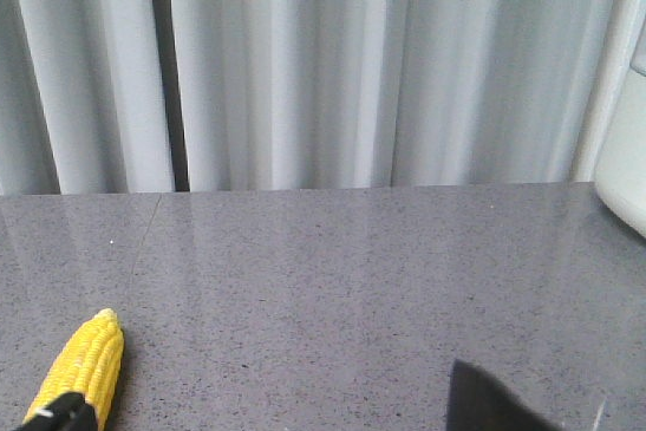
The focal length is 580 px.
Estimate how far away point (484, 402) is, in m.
0.100
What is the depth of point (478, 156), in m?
0.775
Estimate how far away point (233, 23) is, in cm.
69.4
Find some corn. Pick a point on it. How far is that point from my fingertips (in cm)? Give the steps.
Where the fingertips would meet: pixel (279, 429), depth ≈ 11.7 cm
Corn: pixel (85, 369), depth ≈ 40.4 cm
Forward = object depth - fingertip depth = 40.4 - 11.7 = 28.7 cm
Right of the fingertips ≈ -12.7 cm
Down from the fingertips ≈ 3.7 cm
Distance = √(forward² + right² + down²) = √(28.7² + (-12.7)² + 3.7²) = 31.6 cm
